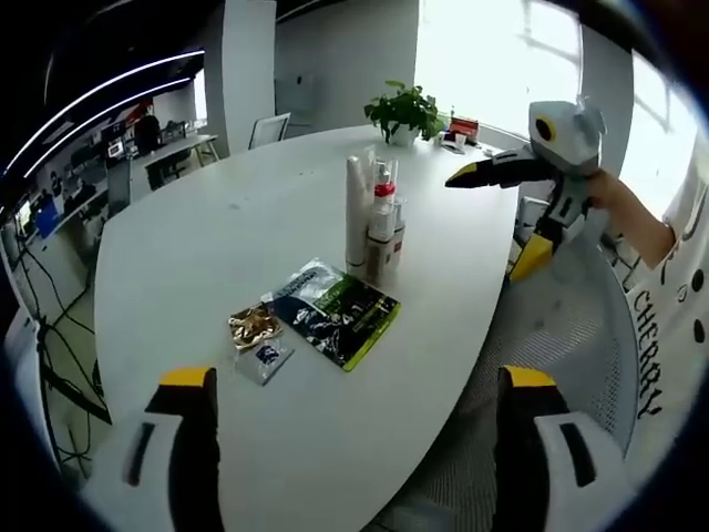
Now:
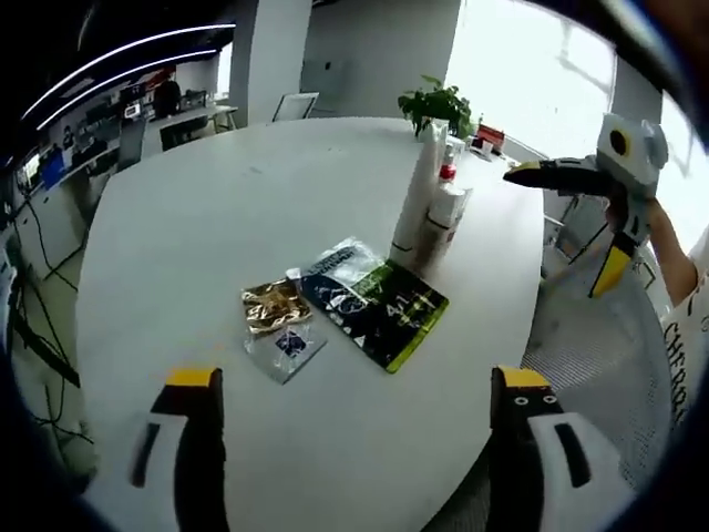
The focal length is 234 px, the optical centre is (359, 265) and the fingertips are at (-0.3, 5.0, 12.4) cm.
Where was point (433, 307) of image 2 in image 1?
[386, 312]
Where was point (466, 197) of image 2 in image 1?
[401, 212]
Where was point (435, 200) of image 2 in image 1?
[373, 218]
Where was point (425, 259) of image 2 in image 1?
[375, 272]
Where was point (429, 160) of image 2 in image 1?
[357, 186]
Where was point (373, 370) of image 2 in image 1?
[333, 370]
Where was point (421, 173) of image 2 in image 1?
[352, 199]
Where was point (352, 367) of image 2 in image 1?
[316, 369]
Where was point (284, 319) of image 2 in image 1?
[261, 335]
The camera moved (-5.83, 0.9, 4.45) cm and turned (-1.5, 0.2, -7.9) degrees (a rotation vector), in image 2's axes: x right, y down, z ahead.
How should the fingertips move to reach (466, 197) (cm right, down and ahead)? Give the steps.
Same point in image 1: (401, 212)
Lens distortion: too large to triangulate
Estimated depth ≈ 24.1 cm
Right of the camera ≈ 12.4 cm
Down from the camera ≈ -7.7 cm
From the fingertips = (right, down, depth) - fingertips = (12.4, -7.7, 24.1) - (-0.3, 5.0, 12.4) = (12.7, -12.7, 11.7) cm
Between the fingers? no
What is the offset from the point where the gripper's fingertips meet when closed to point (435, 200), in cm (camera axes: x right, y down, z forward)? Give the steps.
Same point in image 1: (373, 218)
Lens distortion: too large to triangulate
Estimated depth ≈ 23.1 cm
Right of the camera ≈ 8.1 cm
Down from the camera ≈ -6.9 cm
From the fingertips = (right, down, depth) - fingertips = (8.1, -6.9, 23.1) - (-0.3, 5.0, 12.4) = (8.4, -11.9, 10.7) cm
Between the fingers? no
